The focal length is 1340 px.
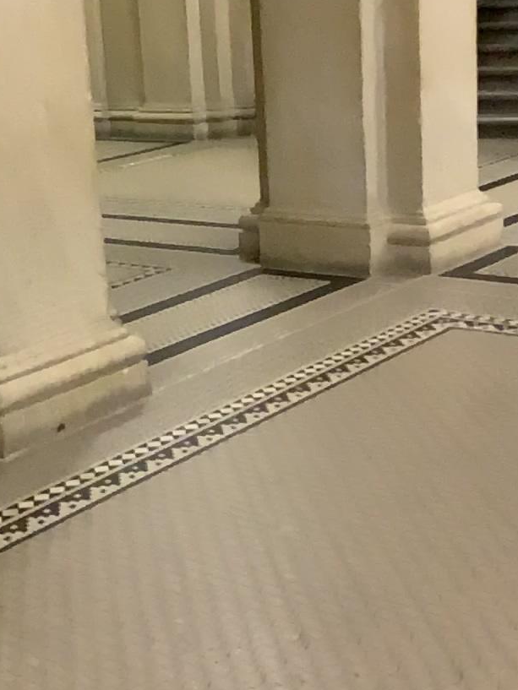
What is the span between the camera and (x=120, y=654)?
2.92 meters

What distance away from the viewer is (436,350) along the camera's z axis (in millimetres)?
4943

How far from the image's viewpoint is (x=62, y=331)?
14.4 feet

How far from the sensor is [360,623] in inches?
119

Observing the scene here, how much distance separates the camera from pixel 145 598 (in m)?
3.18

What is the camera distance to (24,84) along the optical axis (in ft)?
13.5

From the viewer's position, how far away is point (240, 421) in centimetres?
436

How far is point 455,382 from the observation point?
4601mm
